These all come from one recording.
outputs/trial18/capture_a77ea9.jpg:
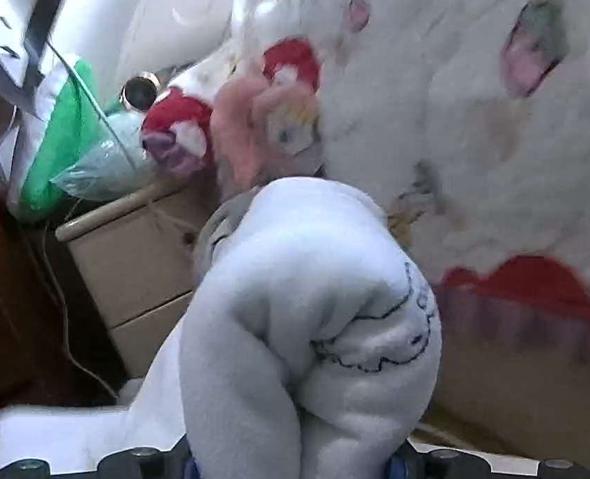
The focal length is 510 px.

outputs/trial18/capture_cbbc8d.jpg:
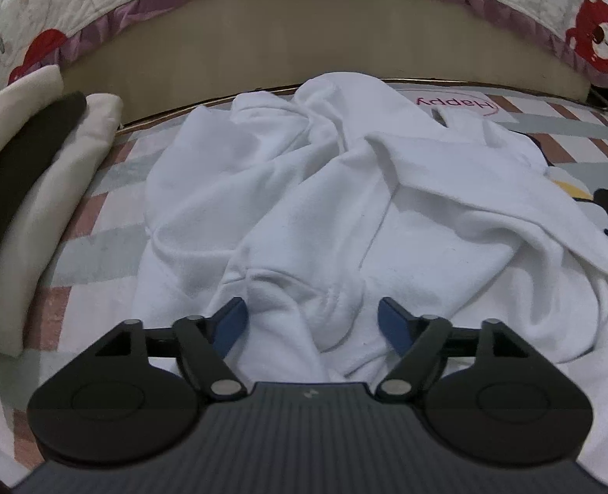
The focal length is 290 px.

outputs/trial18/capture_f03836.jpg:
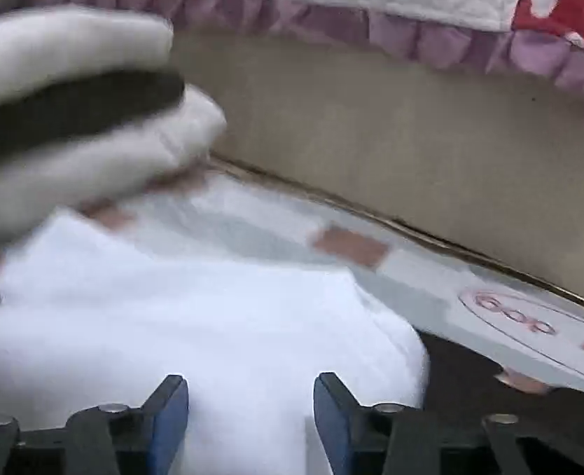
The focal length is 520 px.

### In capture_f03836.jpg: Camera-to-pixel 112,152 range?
473 millimeters.

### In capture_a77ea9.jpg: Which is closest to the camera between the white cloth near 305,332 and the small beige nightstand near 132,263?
It's the white cloth.

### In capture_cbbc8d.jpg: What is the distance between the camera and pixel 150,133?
Depth: 393 millimeters.

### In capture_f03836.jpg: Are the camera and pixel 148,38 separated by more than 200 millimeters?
yep

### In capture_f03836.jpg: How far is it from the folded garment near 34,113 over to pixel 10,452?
Just about 384 millimeters.

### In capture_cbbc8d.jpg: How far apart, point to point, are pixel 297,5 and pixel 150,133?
Looks like 298 millimeters.

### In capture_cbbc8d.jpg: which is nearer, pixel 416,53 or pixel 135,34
Pixel 135,34 is nearer the lens.

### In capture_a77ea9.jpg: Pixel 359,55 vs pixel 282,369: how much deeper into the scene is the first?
Close to 455 millimeters.

